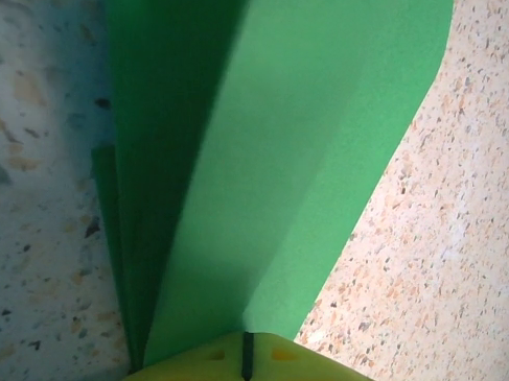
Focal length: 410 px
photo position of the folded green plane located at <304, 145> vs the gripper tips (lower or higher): Higher.
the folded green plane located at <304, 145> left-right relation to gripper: Right.
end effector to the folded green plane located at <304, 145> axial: 13 millimetres.
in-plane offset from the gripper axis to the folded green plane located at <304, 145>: Right by 11 millimetres, then up by 46 millimetres.
